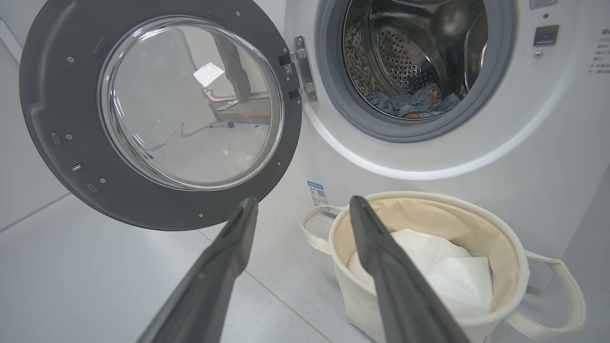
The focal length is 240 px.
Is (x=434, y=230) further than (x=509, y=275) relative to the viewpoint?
Yes

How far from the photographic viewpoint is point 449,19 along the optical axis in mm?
591

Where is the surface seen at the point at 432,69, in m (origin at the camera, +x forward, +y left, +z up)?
(0.688, -0.380, 0.299)

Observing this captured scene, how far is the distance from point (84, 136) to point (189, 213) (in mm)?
202

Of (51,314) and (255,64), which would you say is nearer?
(255,64)

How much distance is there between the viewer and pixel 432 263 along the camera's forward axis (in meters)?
0.454

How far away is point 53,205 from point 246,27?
1.992 meters

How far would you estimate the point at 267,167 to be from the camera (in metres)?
0.524

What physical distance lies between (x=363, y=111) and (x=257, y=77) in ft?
0.801

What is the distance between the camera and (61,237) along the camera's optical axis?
1203 mm

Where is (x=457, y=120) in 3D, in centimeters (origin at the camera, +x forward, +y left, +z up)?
(38.6, -25.6, 8.3)

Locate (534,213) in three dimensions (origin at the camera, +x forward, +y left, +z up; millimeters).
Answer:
(365, -373, -69)

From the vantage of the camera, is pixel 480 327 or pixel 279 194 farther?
pixel 279 194

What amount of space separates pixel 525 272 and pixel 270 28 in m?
0.569

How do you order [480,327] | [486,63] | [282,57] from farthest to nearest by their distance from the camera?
1. [282,57]
2. [486,63]
3. [480,327]

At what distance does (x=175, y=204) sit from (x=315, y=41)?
418mm

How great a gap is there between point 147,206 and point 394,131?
0.483m

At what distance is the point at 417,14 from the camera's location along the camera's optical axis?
632 millimetres

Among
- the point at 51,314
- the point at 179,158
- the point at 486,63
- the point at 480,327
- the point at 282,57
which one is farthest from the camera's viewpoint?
the point at 51,314

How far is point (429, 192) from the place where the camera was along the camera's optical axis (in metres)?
0.482

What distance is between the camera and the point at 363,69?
747 mm

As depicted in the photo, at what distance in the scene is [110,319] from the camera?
2.198 feet

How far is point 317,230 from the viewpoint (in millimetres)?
772
